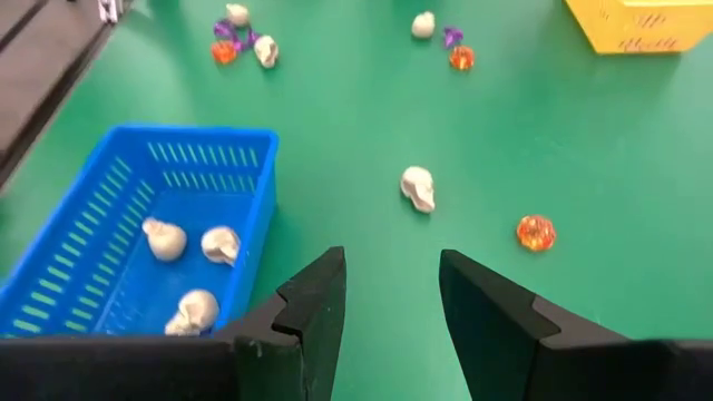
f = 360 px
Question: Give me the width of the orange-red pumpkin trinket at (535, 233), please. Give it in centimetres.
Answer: 2.5 cm

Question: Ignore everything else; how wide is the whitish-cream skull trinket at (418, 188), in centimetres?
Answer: 2.3 cm

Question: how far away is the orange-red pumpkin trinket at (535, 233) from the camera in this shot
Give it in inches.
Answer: 9.6 in

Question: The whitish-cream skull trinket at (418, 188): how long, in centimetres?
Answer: 3.3 cm

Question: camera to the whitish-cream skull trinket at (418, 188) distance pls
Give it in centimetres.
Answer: 25.0 cm

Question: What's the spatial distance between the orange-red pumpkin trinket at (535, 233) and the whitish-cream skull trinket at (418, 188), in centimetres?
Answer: 8.5 cm

